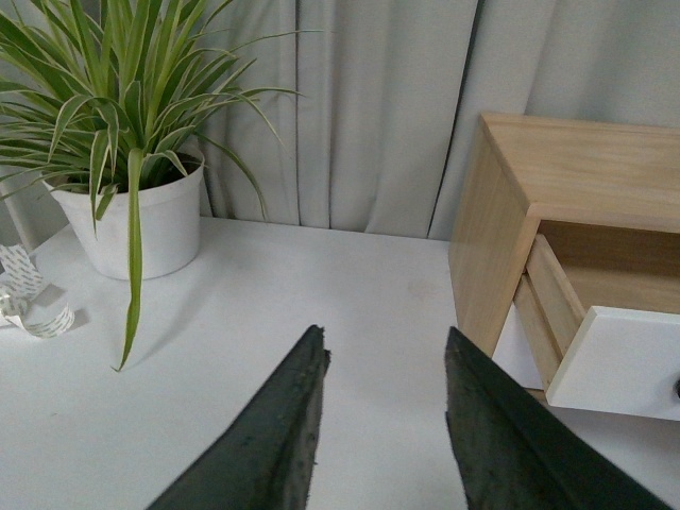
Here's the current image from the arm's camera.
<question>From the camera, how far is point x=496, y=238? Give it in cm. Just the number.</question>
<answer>38.2</answer>
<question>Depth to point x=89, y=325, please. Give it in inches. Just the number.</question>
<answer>18.6</answer>
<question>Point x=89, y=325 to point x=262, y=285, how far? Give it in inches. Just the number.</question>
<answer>8.0</answer>
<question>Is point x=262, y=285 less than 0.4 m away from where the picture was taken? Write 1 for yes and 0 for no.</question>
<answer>0</answer>
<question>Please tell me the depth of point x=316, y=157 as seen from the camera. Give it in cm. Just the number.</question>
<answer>60.4</answer>
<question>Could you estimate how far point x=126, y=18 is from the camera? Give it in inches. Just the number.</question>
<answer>16.9</answer>
